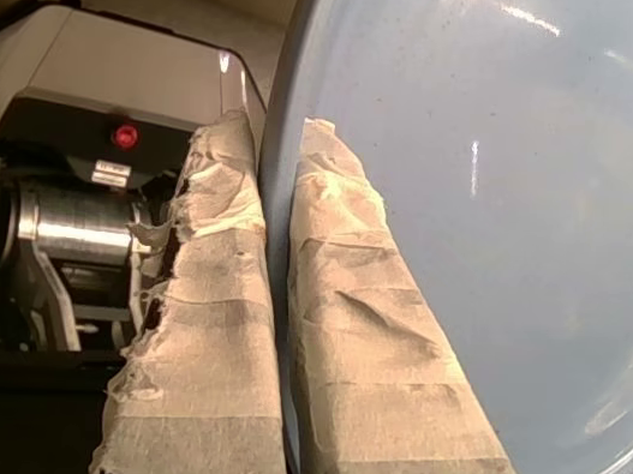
Could you estimate how far the dish at (610, 147) is from the camera? -> 7.3 inches
Which of these two is further from the camera: point (597, 293), point (82, 19)? -> Point (82, 19)
What's nearer the camera in this picture, point (514, 172) or point (48, 165)? -> Point (514, 172)
Tell me the distance from the viewpoint to point (412, 183). -> 6.2 inches
Give me the range from the camera to point (590, 181). -> 7.3 inches
In three-dimensional space, how far apart are the dish at (610, 147) and point (48, 165)? -> 28.7 inches
Please determine how far apart point (597, 293) and point (82, 19) are. -> 26.9 inches
